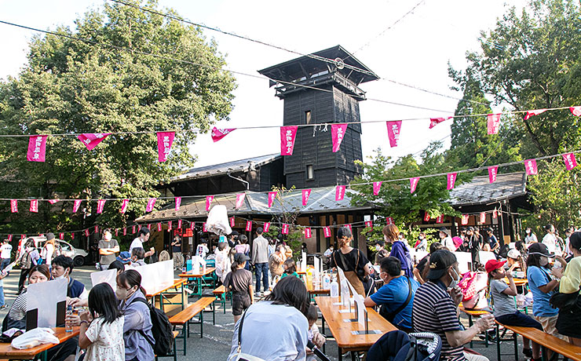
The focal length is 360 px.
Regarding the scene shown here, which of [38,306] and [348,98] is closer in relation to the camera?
[38,306]

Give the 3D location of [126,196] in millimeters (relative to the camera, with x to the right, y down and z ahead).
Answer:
(-8370, 823, 18594)

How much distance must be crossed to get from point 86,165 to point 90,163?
0.90 ft

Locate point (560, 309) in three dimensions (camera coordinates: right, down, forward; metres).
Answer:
(2.75, 1.31, 3.69)

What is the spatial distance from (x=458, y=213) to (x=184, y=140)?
14555 millimetres

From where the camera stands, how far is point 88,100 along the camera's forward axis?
1727 centimetres

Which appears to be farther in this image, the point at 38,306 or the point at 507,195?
the point at 507,195

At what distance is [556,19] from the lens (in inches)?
785

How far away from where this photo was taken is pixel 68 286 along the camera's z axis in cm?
499

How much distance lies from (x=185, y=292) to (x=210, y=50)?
1725 centimetres

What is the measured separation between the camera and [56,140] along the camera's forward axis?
16875mm

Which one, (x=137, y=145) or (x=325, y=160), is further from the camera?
(x=325, y=160)

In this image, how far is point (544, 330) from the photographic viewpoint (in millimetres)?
4352

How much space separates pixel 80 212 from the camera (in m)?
23.4

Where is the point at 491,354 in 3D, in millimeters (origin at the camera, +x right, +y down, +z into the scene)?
(2916, 2518, 5266)

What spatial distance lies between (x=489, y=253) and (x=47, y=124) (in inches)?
732

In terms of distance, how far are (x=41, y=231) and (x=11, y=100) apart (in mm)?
8115

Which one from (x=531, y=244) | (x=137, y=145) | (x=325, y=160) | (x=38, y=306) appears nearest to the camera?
(x=38, y=306)

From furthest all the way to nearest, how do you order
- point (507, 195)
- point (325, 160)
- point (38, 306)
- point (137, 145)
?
point (325, 160), point (137, 145), point (507, 195), point (38, 306)

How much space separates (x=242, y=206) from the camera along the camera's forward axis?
714 inches

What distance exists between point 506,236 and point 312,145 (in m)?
11.5

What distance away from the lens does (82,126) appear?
17781mm

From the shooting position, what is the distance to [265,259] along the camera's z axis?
1013 centimetres
